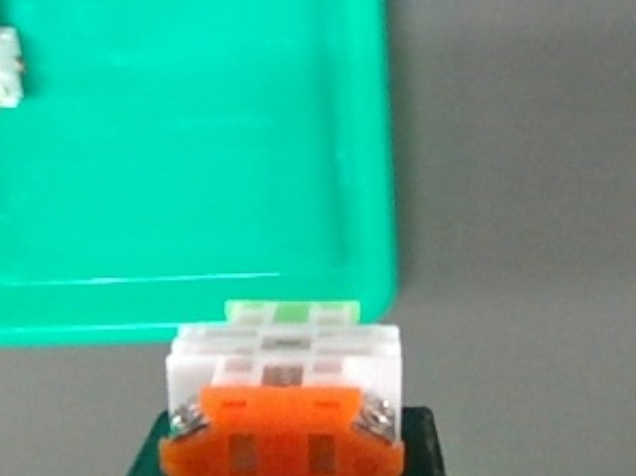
depth order the surface at 324,367 vs the surface at 249,250 - farther: The surface at 249,250.
the surface at 9,326 z-depth: 49.8 centimetres.
foreground pick, the surface at 568,470 vs the surface at 611,95: The surface at 611,95.
the surface at 337,233 depth from viewpoint: 47.2 centimetres.
